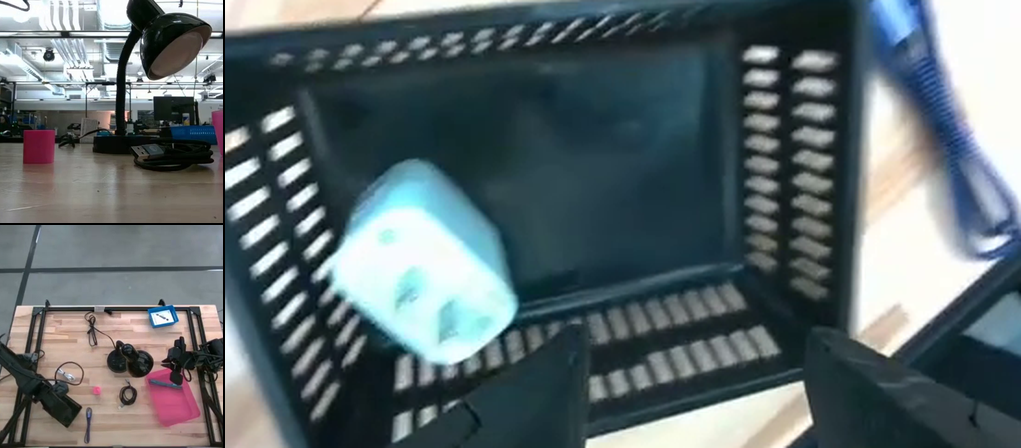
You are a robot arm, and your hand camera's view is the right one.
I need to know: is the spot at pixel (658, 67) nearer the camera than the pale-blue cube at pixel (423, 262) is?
no
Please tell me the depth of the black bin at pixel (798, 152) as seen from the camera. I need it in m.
It's about 0.168 m away.
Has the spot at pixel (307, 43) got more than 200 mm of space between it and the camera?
no
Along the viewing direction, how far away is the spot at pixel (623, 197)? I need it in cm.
The camera is 19.3 cm from the spot at pixel (623, 197).
